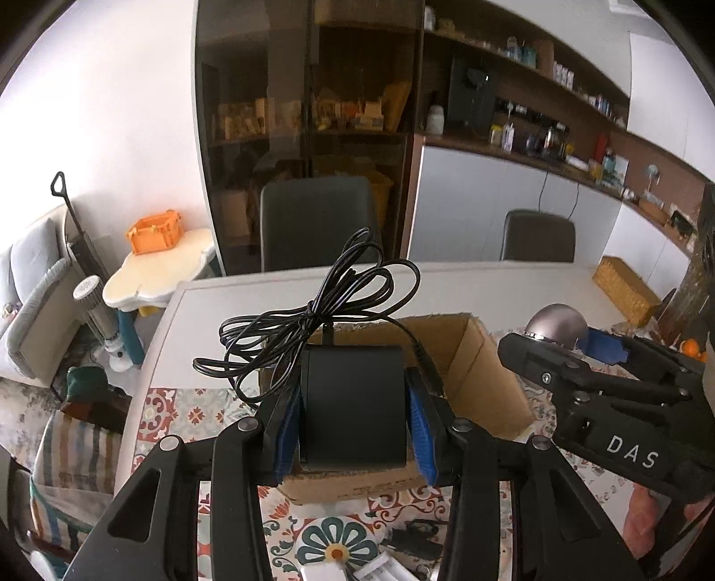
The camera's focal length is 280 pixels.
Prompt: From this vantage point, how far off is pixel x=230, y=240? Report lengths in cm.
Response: Depth: 116.7 centimetres.

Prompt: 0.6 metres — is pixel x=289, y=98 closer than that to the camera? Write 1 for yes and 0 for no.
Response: 0

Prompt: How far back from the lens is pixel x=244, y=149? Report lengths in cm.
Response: Pixel x=244, y=149 sits about 93.5 centimetres away.

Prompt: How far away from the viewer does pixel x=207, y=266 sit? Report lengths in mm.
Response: It's roughly 1131 millimetres from the lens.

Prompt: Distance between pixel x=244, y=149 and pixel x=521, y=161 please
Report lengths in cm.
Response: 118.6 centimetres or so.

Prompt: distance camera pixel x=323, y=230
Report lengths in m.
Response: The depth is 0.861 metres.

